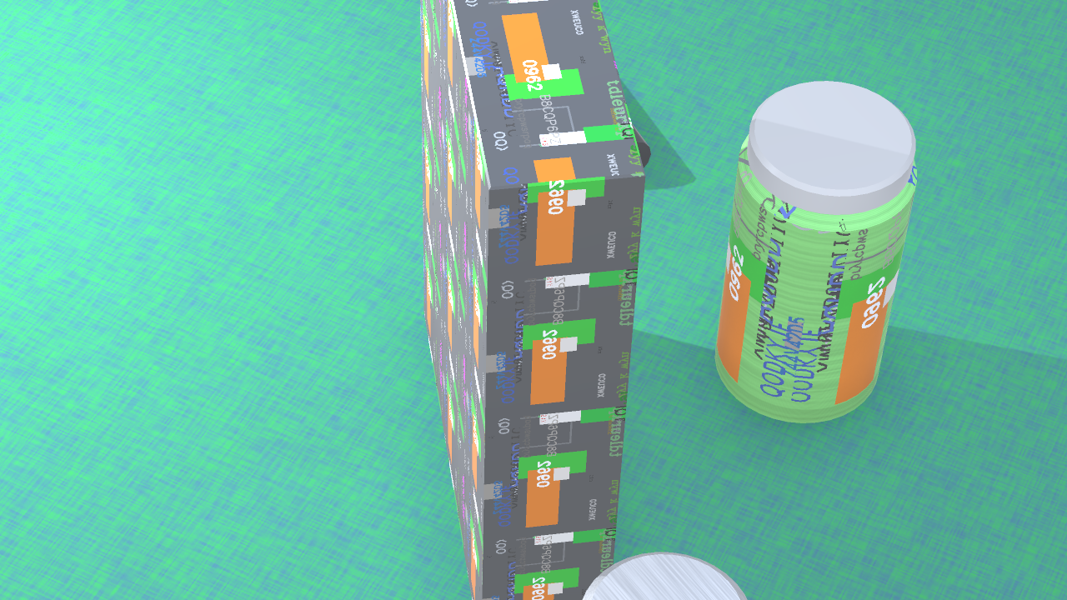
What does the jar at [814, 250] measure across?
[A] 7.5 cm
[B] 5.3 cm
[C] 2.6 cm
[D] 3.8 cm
[A] 7.5 cm

